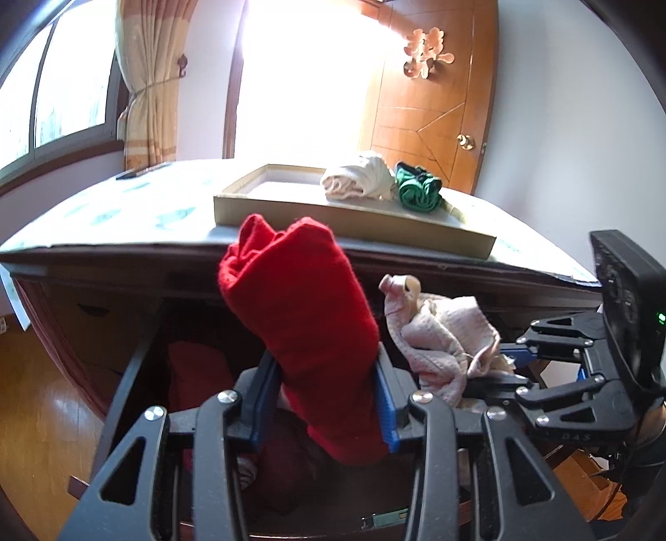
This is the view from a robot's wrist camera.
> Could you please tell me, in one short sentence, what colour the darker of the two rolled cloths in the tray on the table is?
The darker rolled cloth in the tray is green.
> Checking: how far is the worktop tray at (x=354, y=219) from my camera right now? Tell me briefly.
I'd say 228 mm.
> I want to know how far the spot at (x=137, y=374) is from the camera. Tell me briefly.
159 mm or so.
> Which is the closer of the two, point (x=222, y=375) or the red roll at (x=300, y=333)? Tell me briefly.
The red roll at (x=300, y=333) is the nearer one.
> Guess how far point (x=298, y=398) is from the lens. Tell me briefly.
It's about 108 mm away.
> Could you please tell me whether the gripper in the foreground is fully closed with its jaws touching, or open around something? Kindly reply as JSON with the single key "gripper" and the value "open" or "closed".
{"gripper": "open"}
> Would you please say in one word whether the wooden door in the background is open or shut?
Open
